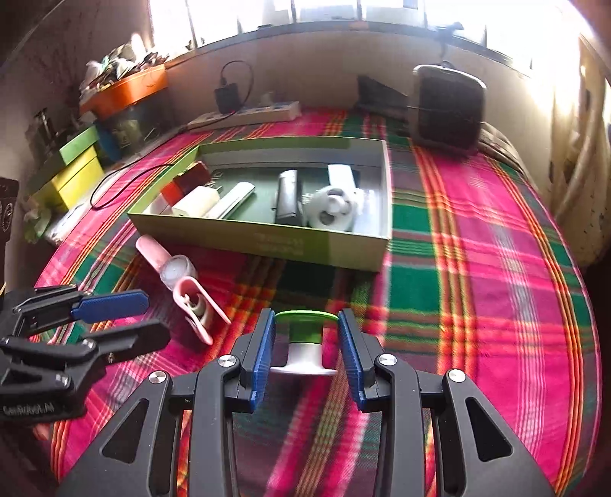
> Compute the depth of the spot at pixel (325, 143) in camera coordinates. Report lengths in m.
roughly 0.237 m
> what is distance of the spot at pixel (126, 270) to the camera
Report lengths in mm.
roughly 184 mm
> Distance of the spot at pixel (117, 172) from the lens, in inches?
roughly 15.2 in
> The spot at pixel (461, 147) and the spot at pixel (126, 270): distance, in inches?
roughly 17.6 in
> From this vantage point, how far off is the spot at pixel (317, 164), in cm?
roughly 25.4 cm
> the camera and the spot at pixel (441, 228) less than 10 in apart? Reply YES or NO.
YES
